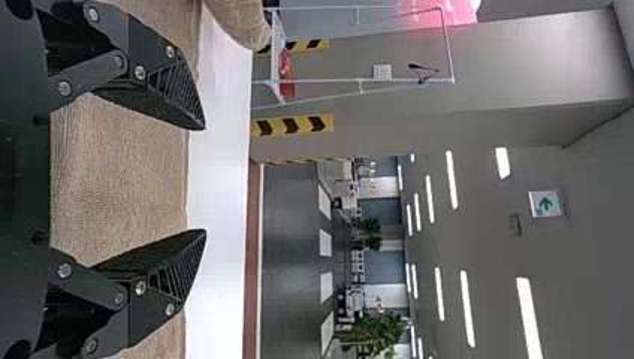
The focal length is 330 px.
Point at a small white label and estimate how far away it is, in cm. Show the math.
Position in the image: (546, 207)
Endpoints: (532, 205), (560, 202)
Size in the image = √((560 − 532)² + (205 − 202)²) = 28 px
Real size ≈ 23.0 cm
Distance = focal length × real size ÷ size in the image = 330 × 23.0 ÷ 28 = 271.1 cm
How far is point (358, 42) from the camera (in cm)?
237.4
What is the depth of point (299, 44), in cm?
243.9
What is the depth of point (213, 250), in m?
0.435
